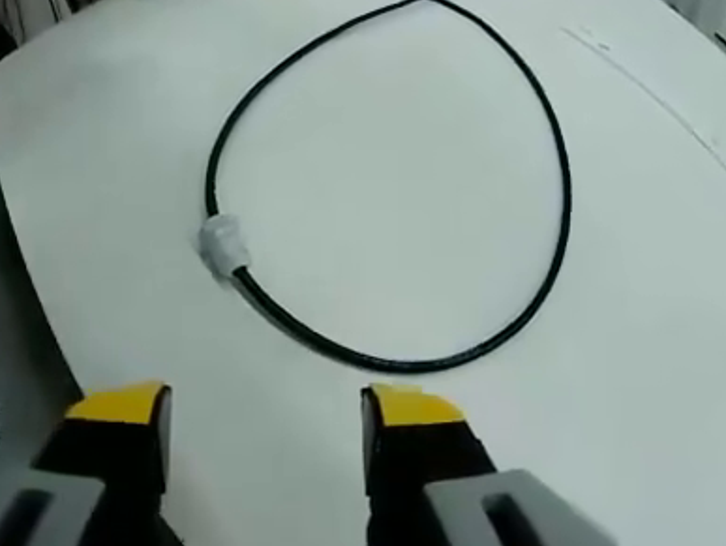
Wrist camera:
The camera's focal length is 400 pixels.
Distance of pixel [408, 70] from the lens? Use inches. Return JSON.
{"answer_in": 11.5}

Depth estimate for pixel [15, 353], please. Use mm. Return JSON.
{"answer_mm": 169}

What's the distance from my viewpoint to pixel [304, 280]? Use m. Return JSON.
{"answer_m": 0.207}

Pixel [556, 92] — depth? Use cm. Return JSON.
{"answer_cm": 30.5}

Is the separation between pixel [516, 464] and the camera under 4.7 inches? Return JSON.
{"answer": false}

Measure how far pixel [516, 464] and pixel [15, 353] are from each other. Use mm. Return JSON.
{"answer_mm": 290}

